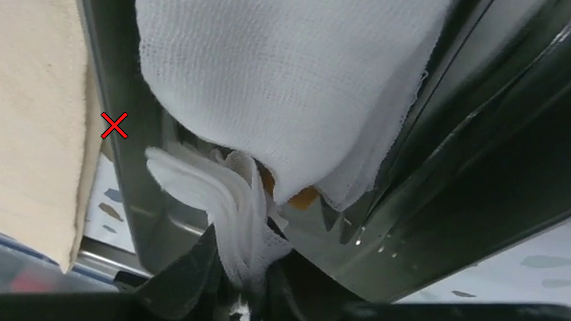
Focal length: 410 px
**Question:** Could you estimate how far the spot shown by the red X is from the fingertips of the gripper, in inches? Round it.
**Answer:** About 3 inches

